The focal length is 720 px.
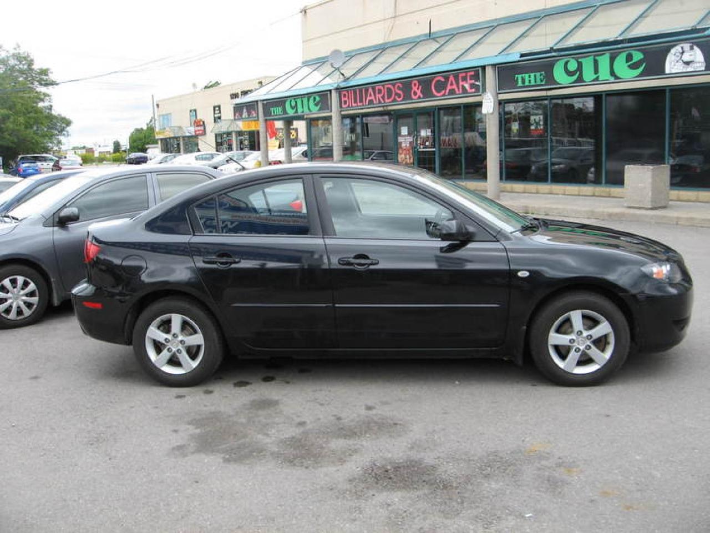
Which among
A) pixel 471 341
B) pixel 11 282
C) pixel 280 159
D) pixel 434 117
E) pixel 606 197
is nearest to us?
pixel 471 341

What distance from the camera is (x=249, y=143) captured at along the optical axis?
60156 mm

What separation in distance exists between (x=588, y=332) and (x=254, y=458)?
246 cm

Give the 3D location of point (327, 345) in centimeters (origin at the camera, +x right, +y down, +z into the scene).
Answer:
(-20, 58, 526)

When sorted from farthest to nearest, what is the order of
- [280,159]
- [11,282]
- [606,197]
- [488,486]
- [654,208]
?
[280,159], [606,197], [654,208], [11,282], [488,486]

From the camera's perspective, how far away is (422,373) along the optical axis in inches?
219

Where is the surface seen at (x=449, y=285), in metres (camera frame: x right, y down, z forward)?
(0.66, 0.13, 5.05)

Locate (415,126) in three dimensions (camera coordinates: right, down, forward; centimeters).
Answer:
(198, -456, 2333)

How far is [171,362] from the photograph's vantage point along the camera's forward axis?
544cm

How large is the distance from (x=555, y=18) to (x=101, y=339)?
16.1 meters

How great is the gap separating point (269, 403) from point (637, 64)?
1215 cm

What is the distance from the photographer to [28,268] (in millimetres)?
7531

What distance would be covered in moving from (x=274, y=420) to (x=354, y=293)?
3.45 feet

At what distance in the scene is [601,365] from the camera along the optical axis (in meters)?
5.04

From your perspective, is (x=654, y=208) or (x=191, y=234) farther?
(x=654, y=208)

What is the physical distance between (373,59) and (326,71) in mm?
2074

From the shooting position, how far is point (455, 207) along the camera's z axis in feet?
16.9

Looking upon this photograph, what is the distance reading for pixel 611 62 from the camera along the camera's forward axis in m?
14.6

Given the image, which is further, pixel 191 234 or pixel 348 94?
pixel 348 94

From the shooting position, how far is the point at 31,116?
6134cm

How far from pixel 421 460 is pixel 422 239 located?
1.70 m

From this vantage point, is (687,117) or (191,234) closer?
(191,234)

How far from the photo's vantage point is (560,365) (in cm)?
507
